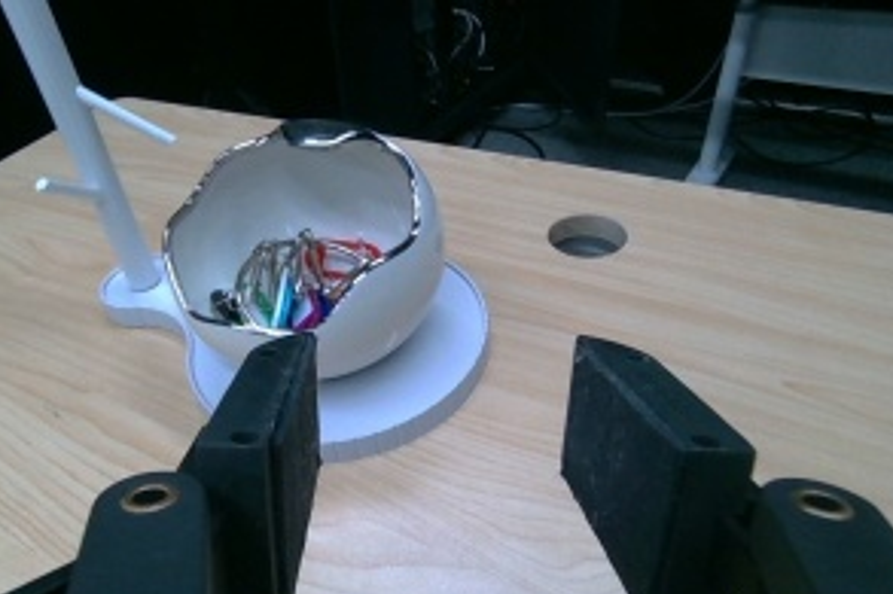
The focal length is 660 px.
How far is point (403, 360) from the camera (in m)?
0.344
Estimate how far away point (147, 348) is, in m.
0.401
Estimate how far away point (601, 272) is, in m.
0.397
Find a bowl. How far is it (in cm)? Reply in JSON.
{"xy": [303, 242], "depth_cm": 36.8}
